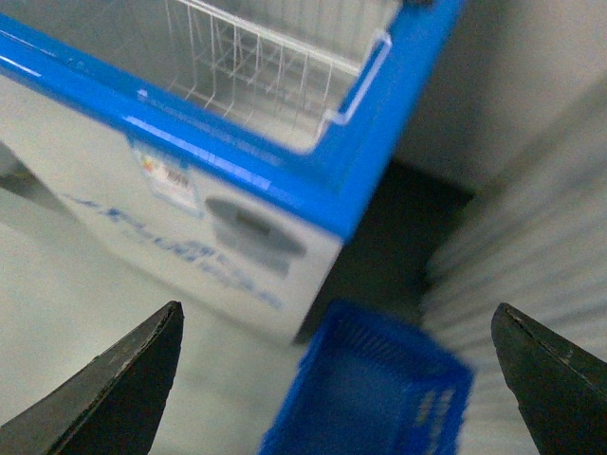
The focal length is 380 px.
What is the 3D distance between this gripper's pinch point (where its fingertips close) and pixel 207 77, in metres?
0.599

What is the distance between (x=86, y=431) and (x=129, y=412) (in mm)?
12

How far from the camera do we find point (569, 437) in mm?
75

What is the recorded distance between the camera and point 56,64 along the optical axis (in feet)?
0.787

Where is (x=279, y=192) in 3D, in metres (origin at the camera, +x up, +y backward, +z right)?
(0.023, -0.218, -0.014)

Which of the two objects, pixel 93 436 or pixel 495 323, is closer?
pixel 93 436

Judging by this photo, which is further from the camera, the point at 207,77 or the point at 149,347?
the point at 207,77

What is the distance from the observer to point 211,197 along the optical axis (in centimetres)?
26.9

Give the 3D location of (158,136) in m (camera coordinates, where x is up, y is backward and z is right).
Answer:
(0.059, -0.230, -0.089)

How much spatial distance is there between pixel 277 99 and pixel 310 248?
0.446 metres

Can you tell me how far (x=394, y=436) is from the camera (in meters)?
0.746

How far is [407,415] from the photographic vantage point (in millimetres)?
748

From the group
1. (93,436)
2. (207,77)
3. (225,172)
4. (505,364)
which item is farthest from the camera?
(207,77)

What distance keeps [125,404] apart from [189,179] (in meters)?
0.207

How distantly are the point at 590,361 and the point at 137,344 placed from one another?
0.305 ft

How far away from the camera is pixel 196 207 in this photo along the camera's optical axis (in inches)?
11.71

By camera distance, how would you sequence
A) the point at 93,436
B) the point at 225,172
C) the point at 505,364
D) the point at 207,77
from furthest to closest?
the point at 207,77 → the point at 225,172 → the point at 505,364 → the point at 93,436

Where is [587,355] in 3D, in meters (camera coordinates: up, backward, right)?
(-0.026, -0.077, 0.058)

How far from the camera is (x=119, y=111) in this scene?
0.232 metres

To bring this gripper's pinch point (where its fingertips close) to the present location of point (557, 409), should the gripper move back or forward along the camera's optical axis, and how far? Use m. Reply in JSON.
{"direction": "back", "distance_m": 0.023}

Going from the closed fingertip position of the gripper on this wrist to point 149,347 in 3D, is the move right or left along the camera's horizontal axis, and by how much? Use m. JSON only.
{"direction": "left", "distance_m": 0.041}

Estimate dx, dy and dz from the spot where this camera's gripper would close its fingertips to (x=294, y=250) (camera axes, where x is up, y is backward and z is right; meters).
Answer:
(0.009, -0.176, -0.015)

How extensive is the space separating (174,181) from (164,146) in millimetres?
46

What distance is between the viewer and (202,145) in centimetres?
22.7

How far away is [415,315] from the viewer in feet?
2.732

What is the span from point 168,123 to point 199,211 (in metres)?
0.088
